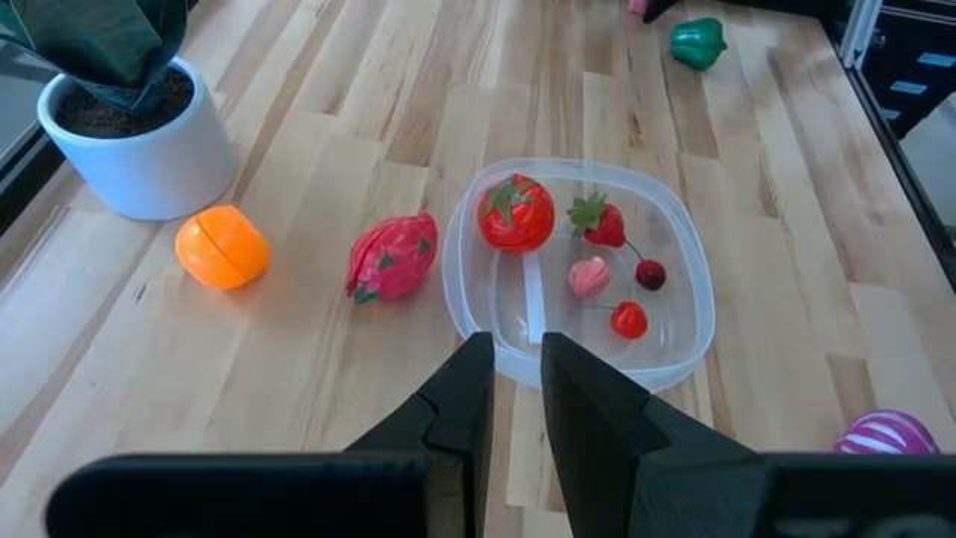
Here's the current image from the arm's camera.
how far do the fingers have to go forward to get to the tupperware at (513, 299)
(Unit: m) 0.221 m.
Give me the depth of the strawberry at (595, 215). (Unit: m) 0.350 m.
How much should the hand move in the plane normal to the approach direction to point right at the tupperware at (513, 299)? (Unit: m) 0.011 m right; 0.078 m down.
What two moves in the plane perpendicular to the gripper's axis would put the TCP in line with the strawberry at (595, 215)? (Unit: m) 0.071 m right; 0.024 m down.
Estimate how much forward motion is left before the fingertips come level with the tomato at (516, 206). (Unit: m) 0.204 m.
